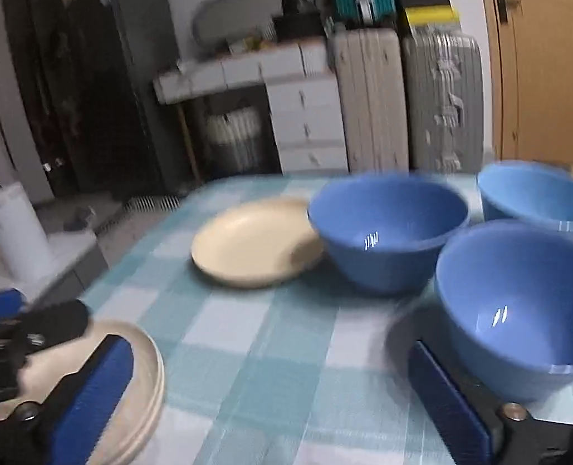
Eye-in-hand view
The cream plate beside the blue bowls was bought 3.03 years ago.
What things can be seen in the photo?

Blue bowls, cream plates, a checked tabletop, suitcases, white drawers, gripper fingers

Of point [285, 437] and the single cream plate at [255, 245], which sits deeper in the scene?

As for point [285, 437] and the single cream plate at [255, 245], the farther away is the single cream plate at [255, 245].

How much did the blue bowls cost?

I can't tell what the bowls cost from the photo.

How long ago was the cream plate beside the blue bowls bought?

3.03 years ago

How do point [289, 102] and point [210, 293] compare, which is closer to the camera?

Point [289, 102] and point [210, 293] differ in depth, and the closer of them is point [210, 293].

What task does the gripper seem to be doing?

It seems to be handling or arranging dishes on a table.

